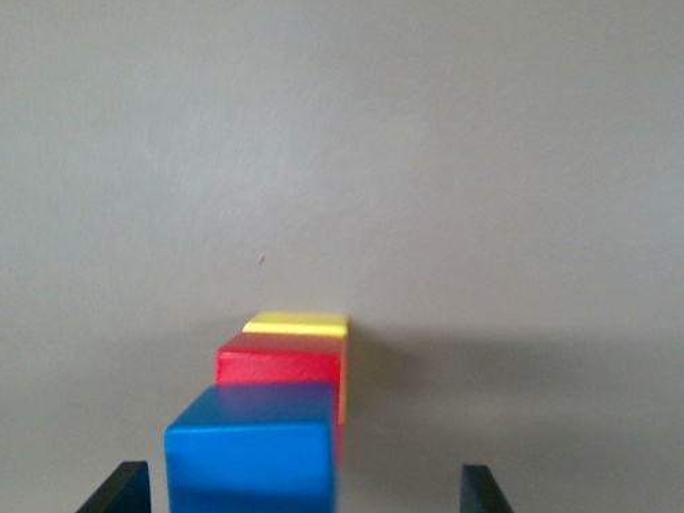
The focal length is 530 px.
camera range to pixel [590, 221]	11.6 inches
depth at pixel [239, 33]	11.7 inches
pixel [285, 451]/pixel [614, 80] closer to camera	pixel [285, 451]
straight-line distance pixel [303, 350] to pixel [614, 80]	9.0 inches
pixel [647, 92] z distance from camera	11.6 inches
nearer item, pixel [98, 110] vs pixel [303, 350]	pixel [303, 350]
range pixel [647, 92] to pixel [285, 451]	10.9 inches
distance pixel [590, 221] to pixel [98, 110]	11.1 inches
